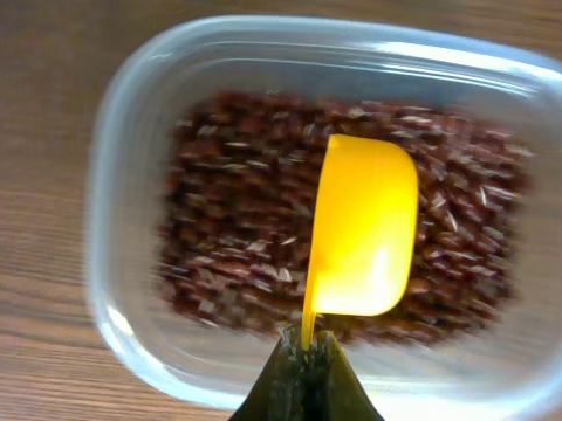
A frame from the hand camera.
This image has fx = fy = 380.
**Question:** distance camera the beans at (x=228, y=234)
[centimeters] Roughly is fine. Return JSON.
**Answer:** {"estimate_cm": 18}

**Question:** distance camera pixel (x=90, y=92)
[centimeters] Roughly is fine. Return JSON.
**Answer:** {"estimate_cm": 19}

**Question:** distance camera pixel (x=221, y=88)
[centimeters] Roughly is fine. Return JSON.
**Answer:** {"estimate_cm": 19}

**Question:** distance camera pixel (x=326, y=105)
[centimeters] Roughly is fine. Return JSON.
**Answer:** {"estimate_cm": 18}

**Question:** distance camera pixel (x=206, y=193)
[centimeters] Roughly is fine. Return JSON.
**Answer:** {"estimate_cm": 18}

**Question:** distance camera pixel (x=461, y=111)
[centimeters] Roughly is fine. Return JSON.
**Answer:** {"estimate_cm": 18}

